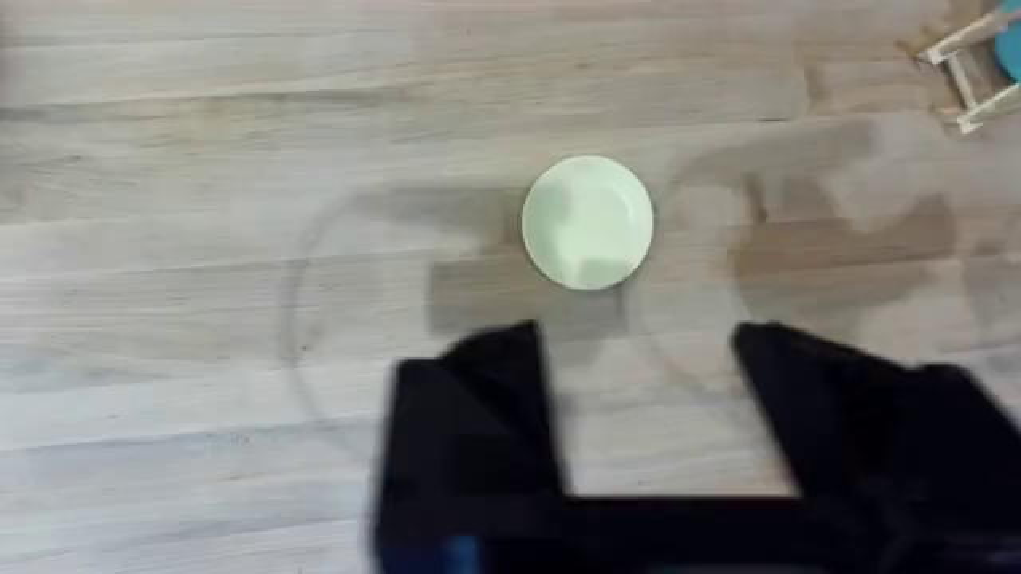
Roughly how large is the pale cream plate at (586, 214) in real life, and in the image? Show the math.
True size ≈ 11.4 cm
Edge pixels: (587, 157), (587, 289)
Size in the image = 289 - 157 = 132 px
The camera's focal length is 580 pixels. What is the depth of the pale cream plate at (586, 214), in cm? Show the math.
Distance = focal length * true size / size in the image = 580 * 11.4 / 132 = 50.1 cm
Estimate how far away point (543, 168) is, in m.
0.501
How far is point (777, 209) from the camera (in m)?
0.523
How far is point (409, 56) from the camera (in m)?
0.484
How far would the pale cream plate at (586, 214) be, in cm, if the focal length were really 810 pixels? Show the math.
Distance = focal length * true size / size in the image = 810 * 11.4 / 132 = 70.0 cm
